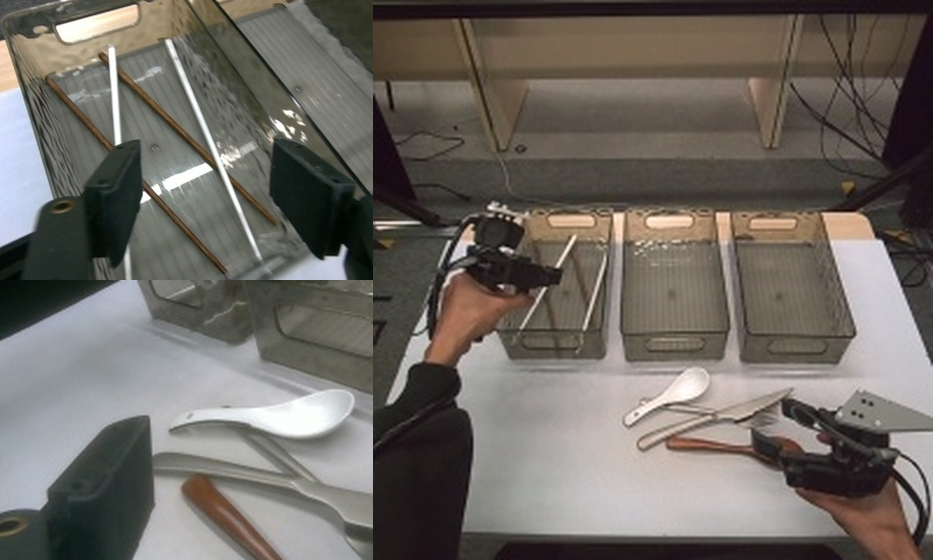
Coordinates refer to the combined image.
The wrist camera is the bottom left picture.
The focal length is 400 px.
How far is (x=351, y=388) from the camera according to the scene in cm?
27.8

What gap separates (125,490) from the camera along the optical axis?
8.2cm

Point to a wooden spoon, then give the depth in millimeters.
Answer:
(260, 555), 201 millimeters

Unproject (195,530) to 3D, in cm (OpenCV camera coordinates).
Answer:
(0.6, 6.3, 23.2)

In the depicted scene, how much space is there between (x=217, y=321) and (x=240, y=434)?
0.446 feet

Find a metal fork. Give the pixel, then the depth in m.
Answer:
(362, 518), 0.194 m

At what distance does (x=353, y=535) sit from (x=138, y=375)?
0.250 m

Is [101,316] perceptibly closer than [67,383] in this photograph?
No

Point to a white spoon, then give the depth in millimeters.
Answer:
[279, 416], 268 millimeters

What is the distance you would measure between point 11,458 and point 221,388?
17.8 cm

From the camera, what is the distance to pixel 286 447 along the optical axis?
10.17 inches

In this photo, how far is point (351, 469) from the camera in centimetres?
22.8

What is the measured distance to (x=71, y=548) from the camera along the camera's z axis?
7.1 cm

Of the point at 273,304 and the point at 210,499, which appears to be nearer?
the point at 210,499

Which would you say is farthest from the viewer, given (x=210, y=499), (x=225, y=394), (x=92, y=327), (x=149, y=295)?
(x=92, y=327)

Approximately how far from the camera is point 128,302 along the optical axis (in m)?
0.527

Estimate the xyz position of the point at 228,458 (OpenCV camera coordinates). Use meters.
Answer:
(0.029, 0.026, 0.267)

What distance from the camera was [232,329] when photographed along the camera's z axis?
14.25 inches

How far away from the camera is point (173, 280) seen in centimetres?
38.9

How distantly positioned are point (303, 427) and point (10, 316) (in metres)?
1.205
